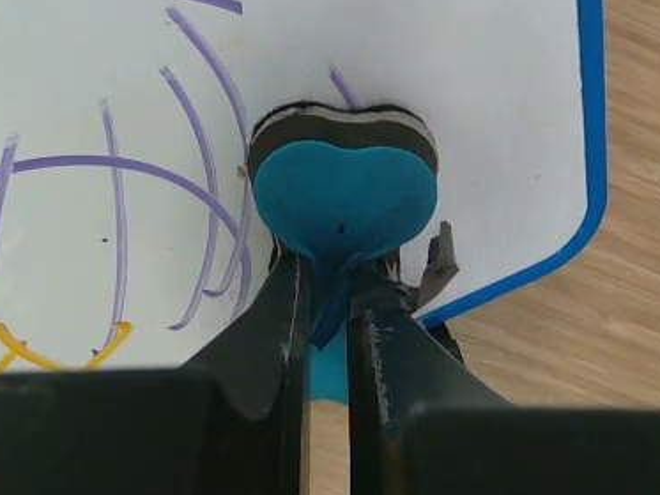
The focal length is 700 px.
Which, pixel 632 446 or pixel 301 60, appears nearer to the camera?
pixel 632 446

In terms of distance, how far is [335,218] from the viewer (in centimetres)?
13.5

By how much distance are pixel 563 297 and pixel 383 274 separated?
0.104 m

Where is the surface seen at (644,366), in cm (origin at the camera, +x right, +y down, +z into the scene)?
(9.9, 3.7, 21.7)

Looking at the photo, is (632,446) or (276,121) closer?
(632,446)

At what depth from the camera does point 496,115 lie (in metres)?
0.143

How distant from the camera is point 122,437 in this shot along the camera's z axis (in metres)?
0.037

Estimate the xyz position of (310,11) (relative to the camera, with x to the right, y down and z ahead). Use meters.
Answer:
(-0.004, -0.045, 0.130)

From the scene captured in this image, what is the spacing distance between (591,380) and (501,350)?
30 mm

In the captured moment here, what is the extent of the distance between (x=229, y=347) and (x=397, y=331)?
0.079 ft

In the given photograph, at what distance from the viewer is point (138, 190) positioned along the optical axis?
0.481 feet

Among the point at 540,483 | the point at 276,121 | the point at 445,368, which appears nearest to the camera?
the point at 540,483

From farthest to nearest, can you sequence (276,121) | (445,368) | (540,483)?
(276,121), (445,368), (540,483)

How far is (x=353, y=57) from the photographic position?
0.450 ft

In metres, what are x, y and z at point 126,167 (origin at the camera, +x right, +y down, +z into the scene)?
(-0.042, -0.017, 0.143)

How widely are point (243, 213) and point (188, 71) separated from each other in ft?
0.114

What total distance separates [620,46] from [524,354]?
102 mm

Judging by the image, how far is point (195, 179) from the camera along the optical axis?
0.148 metres

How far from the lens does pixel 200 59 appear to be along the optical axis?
0.437 feet

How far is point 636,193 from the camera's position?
0.708 feet

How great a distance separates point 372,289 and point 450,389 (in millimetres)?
46

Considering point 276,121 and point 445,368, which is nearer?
point 445,368

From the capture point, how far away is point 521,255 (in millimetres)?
163
